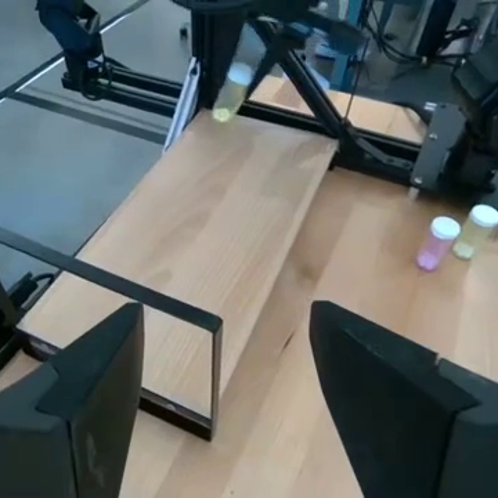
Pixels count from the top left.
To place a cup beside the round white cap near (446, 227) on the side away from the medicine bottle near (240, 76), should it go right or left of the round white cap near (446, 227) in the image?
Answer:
right
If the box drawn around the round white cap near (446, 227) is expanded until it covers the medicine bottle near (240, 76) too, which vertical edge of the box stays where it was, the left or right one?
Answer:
right
